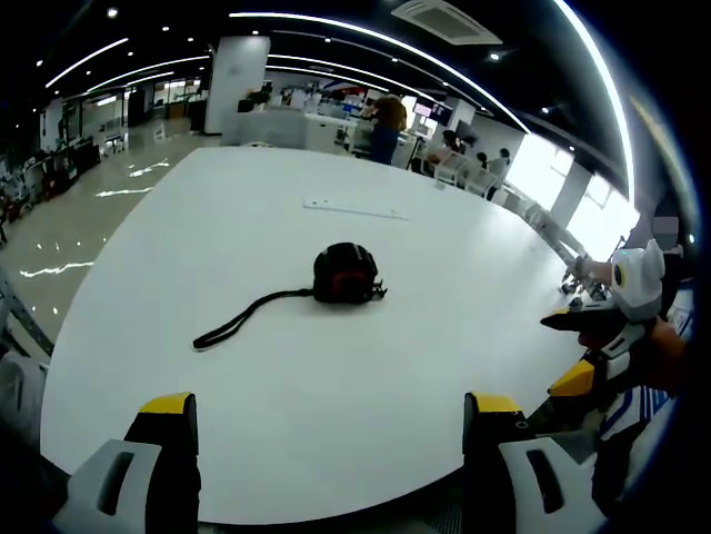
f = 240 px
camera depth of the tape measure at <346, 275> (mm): 313
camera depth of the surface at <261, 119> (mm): 905
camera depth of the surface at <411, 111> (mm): 3140
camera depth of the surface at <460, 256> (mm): 577
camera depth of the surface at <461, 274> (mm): 509
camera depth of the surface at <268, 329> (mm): 292
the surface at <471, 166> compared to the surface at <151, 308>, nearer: surface at <151, 308>
